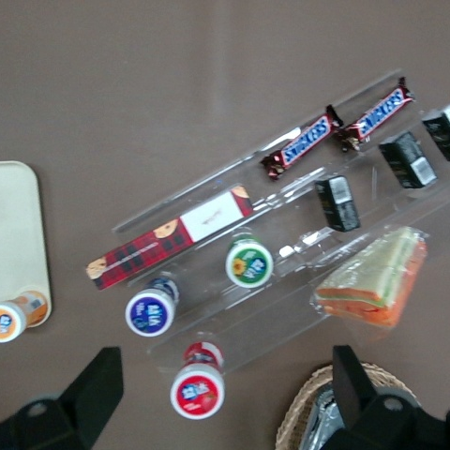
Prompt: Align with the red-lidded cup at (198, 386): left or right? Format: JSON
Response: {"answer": "left"}

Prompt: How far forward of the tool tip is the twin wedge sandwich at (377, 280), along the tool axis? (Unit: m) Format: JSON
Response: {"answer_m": 0.22}

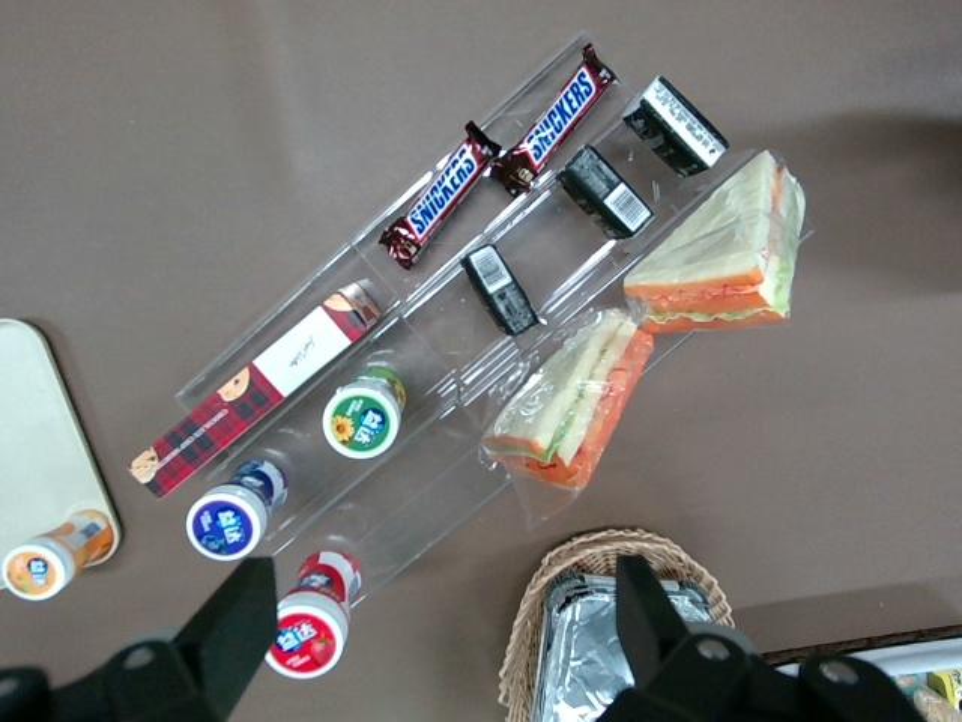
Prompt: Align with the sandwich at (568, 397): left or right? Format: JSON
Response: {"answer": "right"}

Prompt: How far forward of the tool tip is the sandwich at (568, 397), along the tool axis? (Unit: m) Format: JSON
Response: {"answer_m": 0.22}

